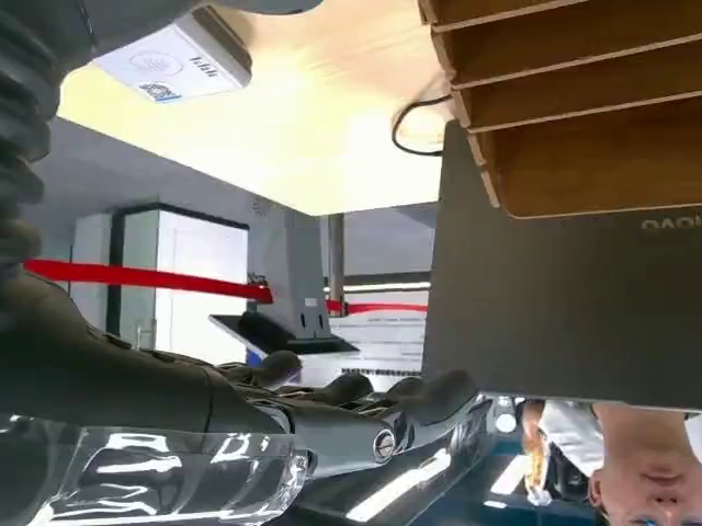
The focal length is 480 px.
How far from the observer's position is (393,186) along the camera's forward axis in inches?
26.04

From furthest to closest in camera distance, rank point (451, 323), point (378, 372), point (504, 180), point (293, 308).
point (378, 372), point (293, 308), point (451, 323), point (504, 180)

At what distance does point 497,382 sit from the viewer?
329 mm

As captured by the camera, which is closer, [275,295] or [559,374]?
[559,374]

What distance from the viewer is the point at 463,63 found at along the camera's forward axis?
18.6 centimetres

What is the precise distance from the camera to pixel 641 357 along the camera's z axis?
0.983ft

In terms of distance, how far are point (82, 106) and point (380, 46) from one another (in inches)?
10.65

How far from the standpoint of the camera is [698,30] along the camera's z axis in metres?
0.150

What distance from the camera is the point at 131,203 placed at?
137.43 inches

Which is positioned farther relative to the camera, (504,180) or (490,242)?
(490,242)

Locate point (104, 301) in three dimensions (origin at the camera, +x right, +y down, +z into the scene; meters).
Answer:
(-1.886, 0.299, 3.650)

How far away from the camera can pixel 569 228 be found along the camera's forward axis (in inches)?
13.26

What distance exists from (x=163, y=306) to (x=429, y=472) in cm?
313.2

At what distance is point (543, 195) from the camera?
23.6 centimetres

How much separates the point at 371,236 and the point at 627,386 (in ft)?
15.219

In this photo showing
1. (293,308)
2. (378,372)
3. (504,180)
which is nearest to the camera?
(504,180)

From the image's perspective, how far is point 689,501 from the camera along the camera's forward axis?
25.46 inches

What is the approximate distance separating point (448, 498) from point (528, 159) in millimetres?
4726

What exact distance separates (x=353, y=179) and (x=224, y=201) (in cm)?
303.5

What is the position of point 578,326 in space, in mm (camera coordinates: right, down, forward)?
(155, 43, 319)

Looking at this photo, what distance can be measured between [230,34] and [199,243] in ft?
11.819

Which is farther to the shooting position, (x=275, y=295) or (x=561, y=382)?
(x=275, y=295)

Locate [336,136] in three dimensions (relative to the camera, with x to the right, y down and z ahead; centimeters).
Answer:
(-1.5, -13.0, 48.8)
